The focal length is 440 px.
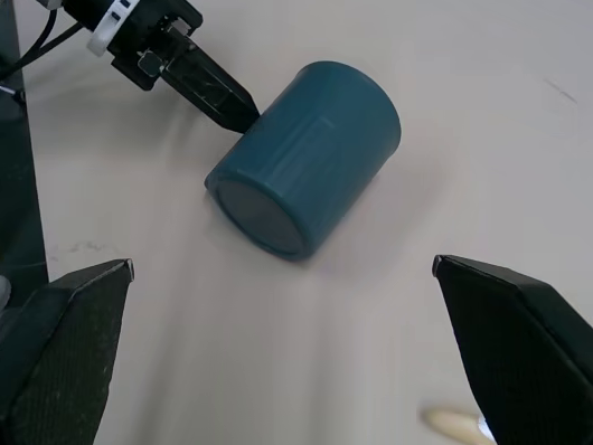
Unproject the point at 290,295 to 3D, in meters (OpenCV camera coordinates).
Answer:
(-0.004, 0.039, 0.235)

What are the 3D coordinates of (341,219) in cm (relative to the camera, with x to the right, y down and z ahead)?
(2.4, -0.1, 23.9)

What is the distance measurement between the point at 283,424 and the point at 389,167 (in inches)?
6.21

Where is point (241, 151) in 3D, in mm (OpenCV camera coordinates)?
(-27, -34, 213)

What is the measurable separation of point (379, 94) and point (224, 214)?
0.111 metres

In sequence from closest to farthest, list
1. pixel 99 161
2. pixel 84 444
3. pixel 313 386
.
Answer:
1. pixel 84 444
2. pixel 313 386
3. pixel 99 161

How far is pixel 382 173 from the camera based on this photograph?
0.269m

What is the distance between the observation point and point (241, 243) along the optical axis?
25.4 cm

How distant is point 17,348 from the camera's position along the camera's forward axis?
0.194 feet

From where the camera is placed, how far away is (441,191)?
0.260 m

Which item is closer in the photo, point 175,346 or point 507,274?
point 507,274

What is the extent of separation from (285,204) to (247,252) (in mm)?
57

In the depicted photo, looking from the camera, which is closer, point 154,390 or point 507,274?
point 507,274

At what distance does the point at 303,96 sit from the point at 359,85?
2.9 cm

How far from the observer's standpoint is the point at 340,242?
250 mm

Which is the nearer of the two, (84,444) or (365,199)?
(84,444)

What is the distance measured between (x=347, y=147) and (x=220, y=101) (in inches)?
3.30

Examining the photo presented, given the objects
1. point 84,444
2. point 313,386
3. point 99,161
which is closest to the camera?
point 84,444

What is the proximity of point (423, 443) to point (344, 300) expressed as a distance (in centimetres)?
7.5

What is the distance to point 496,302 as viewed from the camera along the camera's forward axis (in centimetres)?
8.0

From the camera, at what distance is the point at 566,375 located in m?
0.063

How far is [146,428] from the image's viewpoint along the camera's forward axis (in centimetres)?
20.2

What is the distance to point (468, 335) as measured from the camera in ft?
0.294
